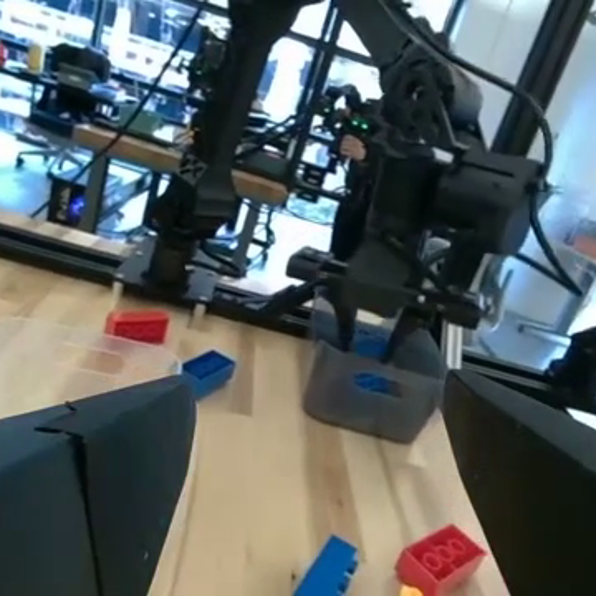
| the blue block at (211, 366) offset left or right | Left by 7.1 cm. |
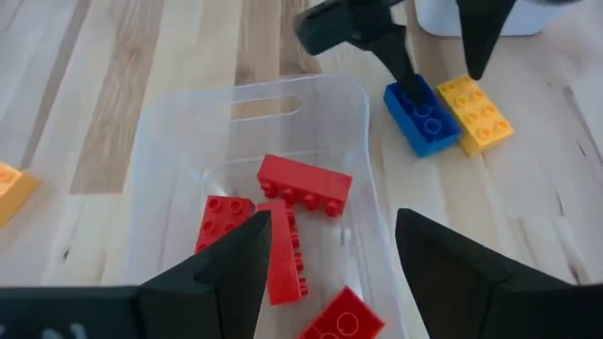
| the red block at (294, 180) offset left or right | Left by 1.9 cm. |
